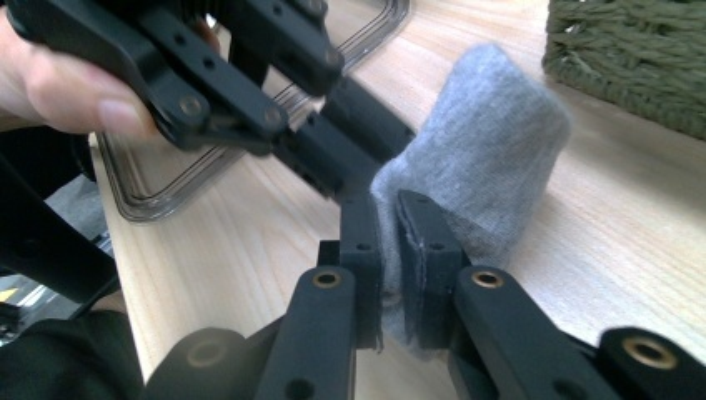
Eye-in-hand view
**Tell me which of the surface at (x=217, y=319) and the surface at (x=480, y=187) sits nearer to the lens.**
The surface at (x=480, y=187) is closest.

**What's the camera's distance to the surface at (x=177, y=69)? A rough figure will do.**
It's about 10 cm away.

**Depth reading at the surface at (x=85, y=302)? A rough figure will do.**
I'd estimate 41 cm.

